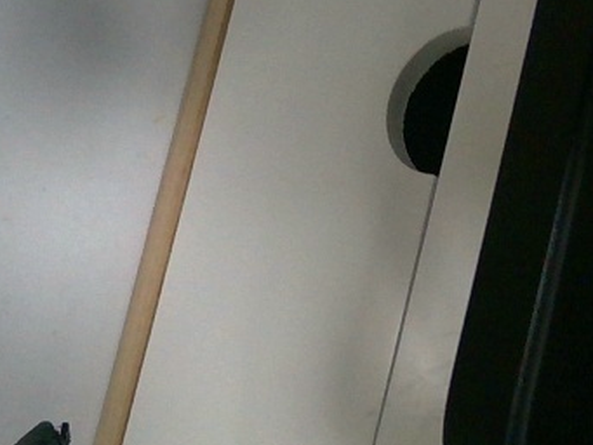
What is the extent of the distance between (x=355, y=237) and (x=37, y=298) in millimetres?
117

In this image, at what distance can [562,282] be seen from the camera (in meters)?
0.119

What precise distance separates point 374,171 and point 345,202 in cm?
1.2

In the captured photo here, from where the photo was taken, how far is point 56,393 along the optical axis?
0.241 meters

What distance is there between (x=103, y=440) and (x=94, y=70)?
0.133 meters

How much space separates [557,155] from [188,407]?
0.143 m

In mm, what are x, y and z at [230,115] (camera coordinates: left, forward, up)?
(23, 243, 37)

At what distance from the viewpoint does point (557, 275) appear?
119 millimetres

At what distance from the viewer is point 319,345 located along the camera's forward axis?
0.614 ft

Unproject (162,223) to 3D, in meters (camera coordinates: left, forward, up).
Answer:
(0.050, 0.255, -0.001)

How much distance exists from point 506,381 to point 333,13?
139 mm

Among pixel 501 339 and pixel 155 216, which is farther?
pixel 155 216

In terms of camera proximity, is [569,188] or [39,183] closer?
[569,188]

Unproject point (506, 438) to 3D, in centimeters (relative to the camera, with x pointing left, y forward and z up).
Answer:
(-3.6, 11.6, -3.7)

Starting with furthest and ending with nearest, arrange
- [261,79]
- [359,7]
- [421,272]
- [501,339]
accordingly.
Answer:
1. [261,79]
2. [359,7]
3. [421,272]
4. [501,339]

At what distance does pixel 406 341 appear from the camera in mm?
167

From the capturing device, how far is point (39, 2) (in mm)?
229

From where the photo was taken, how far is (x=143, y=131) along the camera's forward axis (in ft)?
0.855

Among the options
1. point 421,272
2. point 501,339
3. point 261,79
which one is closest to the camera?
point 501,339

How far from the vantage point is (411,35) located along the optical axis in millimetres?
194

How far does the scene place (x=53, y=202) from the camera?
23.6 cm

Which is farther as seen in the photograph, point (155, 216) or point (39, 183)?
point (155, 216)

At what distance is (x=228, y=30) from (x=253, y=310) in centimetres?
10.9
